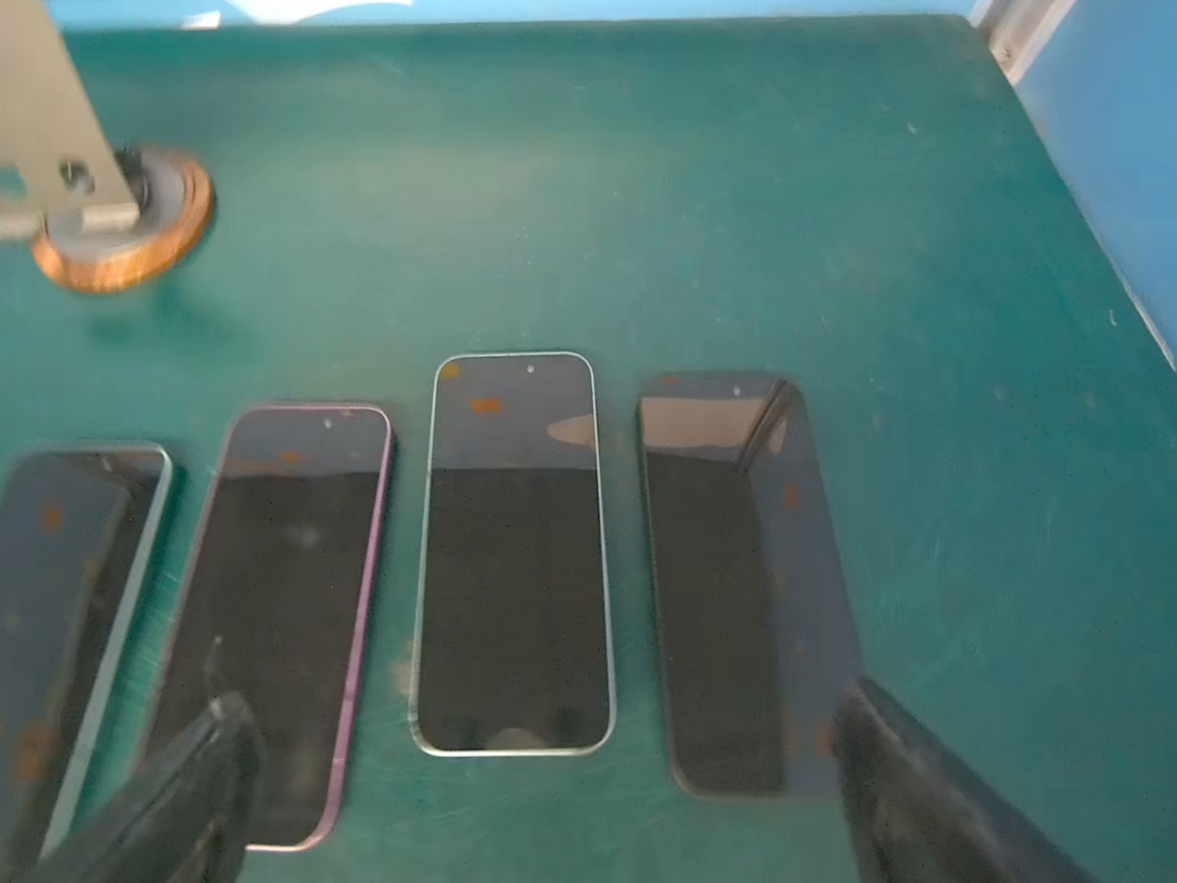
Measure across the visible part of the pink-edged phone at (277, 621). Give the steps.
Real span ≈ 7.3 cm
Opposite edges: (179, 606), (364, 635)
Span in the image = sqrt((364 - 179)^2 + (635 - 606)^2) = 187 px
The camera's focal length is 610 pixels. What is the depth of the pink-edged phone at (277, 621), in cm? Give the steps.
Depth = focal length * real span / span in the image = 610 * 7.3 / 187 = 23.8 cm
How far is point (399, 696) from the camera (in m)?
0.219
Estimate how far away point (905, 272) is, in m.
0.308
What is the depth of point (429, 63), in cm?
40.0
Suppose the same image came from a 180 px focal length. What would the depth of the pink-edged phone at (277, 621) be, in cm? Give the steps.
Depth = focal length * real span / span in the image = 180 * 7.3 / 187 = 7.0 cm
